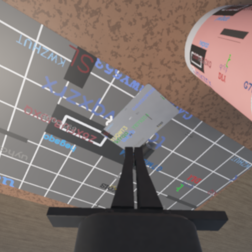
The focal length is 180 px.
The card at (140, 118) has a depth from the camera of 0.216 m.
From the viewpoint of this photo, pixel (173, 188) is 0.290 m away.
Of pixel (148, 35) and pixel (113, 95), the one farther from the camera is pixel (113, 95).
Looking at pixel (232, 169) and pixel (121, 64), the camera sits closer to pixel (121, 64).
